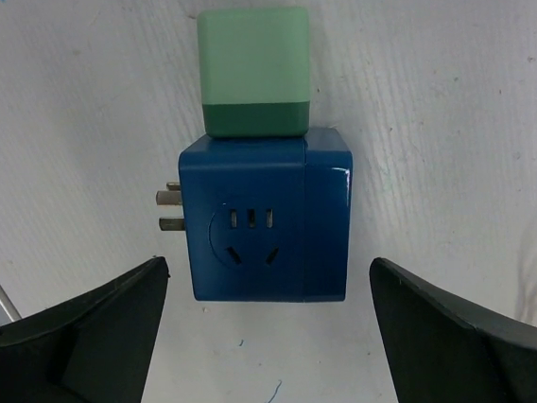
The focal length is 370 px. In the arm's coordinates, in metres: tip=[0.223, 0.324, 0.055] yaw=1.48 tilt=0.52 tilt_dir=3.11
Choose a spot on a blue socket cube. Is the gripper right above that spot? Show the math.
Blue socket cube: at (266, 219)
Where the gripper would land: (267, 265)
Error right in the image ~ 0.001 m
Error up in the image ~ 0.024 m
Image right, in the arm's axes = (cos(yaw), sin(yaw)) = (cos(1.48), sin(1.48)) = (0.091, 0.996)
Image up, in the arm's axes = (-sin(yaw), cos(yaw)) = (-0.996, 0.091)
Move = error right * image right + error up * image up = 0.001 * (0.091, 0.996) + 0.024 * (-0.996, 0.091) = (-0.024, 0.003) m
Goal = tip + move = (0.223, 0.324) + (-0.024, 0.003) = (0.199, 0.327) m
Length of the move = sqrt((-0.024)**2 + 0.003**2) = 0.024 m
Lined up (within 0.02 m)? 0.024 >= 0.02, so no
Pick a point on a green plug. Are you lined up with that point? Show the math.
Green plug: at (251, 73)
Where the gripper would land: (267, 265)
Error right in the image ~ -0.006 m
Error up in the image ~ 0.073 m
Image right, in the arm's axes = (cos(yaw), sin(yaw)) = (cos(1.48), sin(1.48)) = (0.091, 0.996)
Image up, in the arm's axes = (-sin(yaw), cos(yaw)) = (-0.996, 0.091)
Move = error right * image right + error up * image up = -0.006 * (0.091, 0.996) + 0.073 * (-0.996, 0.091) = (-0.073, 0.001) m
Goal = tip + move = (0.223, 0.324) + (-0.073, 0.001) = (0.150, 0.325) m
Length of the move = sqrt((-0.073)**2 + 0.001**2) = 0.073 m
Lined up (within 0.02 m)? 0.073 >= 0.02, so no
